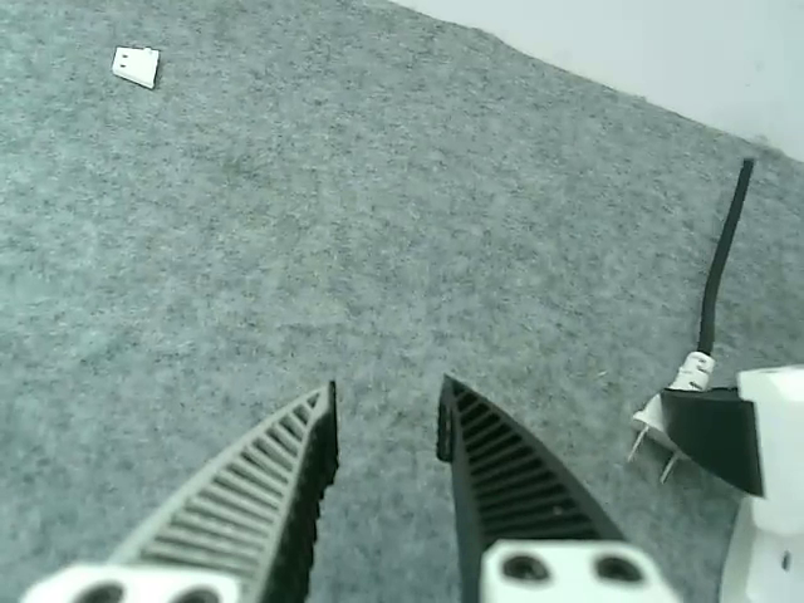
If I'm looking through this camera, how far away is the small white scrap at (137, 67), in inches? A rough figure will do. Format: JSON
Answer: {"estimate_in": 9}
